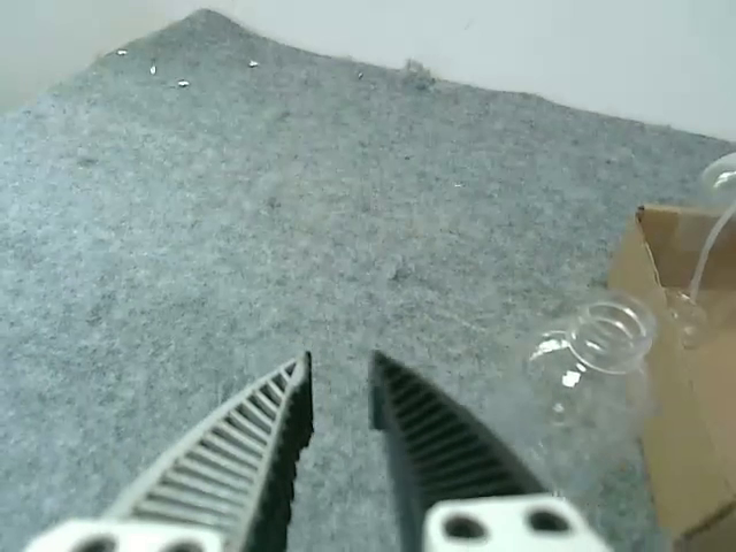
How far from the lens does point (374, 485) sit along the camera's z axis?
239mm

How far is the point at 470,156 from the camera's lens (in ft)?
1.373

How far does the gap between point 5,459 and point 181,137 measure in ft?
0.887

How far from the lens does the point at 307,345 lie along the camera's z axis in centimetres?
29.1

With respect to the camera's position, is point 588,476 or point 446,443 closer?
point 446,443

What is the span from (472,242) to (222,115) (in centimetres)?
24.4

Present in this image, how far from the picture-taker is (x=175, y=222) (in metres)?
0.356

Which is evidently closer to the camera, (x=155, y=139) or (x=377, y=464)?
(x=377, y=464)

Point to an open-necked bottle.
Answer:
(598, 346)

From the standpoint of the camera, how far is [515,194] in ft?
1.286

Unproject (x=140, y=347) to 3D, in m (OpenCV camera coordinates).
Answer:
(-0.125, 0.038, 0.289)

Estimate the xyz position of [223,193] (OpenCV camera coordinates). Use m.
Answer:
(-0.104, -0.062, 0.378)

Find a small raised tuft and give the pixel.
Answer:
(416,74)

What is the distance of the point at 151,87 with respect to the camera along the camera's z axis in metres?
0.474

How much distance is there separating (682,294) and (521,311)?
0.319 feet

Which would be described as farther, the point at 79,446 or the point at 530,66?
the point at 530,66

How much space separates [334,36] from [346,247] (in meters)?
0.344

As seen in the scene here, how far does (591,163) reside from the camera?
0.419m

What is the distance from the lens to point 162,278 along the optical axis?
0.321m
